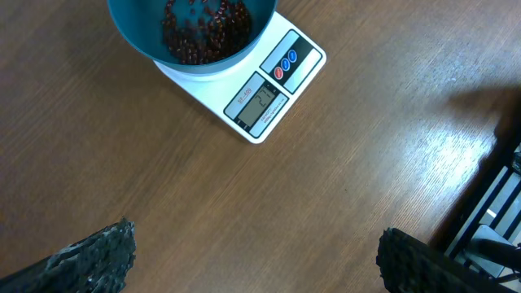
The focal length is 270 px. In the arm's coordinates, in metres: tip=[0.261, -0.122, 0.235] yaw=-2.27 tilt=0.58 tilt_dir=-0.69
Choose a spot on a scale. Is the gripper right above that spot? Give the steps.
Scale: at (250, 93)
Spot straight below the gripper: (261, 196)
Offset right in the image ≈ -0.014 m
Offset up in the image ≈ 0.128 m
Image right, in the arm's axes = (cos(yaw), sin(yaw)) = (cos(-2.27), sin(-2.27)) = (-0.644, -0.765)
Image up, in the arm's axes = (-sin(yaw), cos(yaw)) = (0.765, -0.644)
Move = offset right · image right + offset up · image up = -0.014 · (-0.644, -0.765) + 0.128 · (0.765, -0.644) = (0.107, -0.072) m
Goal = tip + move = (0.261, -0.122) + (0.107, -0.072) = (0.368, -0.194) m
Distance to move = √(0.107² + (-0.072)²) = 0.129 m
Lined up (within 0.02 m)? 0.129 ≥ 0.02, so no
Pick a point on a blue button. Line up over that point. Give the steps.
Blue button: at (291, 55)
Spot straight below the gripper: (261, 196)
Offset right in the image ≈ 0.039 m
Offset up in the image ≈ 0.179 m
Image right, in the arm's axes = (cos(yaw), sin(yaw)) = (cos(-2.27), sin(-2.27)) = (-0.644, -0.765)
Image up, in the arm's axes = (-sin(yaw), cos(yaw)) = (0.765, -0.644)
Move = offset right · image right + offset up · image up = 0.039 · (-0.644, -0.765) + 0.179 · (0.765, -0.644) = (0.112, -0.145) m
Goal = tip + move = (0.261, -0.122) + (0.112, -0.145) = (0.373, -0.267) m
Distance to move = √(0.112² + (-0.145)²) = 0.183 m
Lined up already (within 0.02 m)? 0.183 ≥ 0.02, so no
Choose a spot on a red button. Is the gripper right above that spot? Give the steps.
Red button: at (279, 73)
Spot straight below the gripper: (261, 196)
Offset right in the image ≈ 0.023 m
Offset up in the image ≈ 0.155 m
Image right, in the arm's axes = (cos(yaw), sin(yaw)) = (cos(-2.27), sin(-2.27)) = (-0.644, -0.765)
Image up, in the arm's axes = (-sin(yaw), cos(yaw)) = (0.765, -0.644)
Move = offset right · image right + offset up · image up = 0.023 · (-0.644, -0.765) + 0.155 · (0.765, -0.644) = (0.104, -0.117) m
Goal = tip + move = (0.261, -0.122) + (0.104, -0.117) = (0.365, -0.239) m
Distance to move = √(0.104² + (-0.117)²) = 0.157 m
Lined up (within 0.02 m)? 0.157 ≥ 0.02, so no
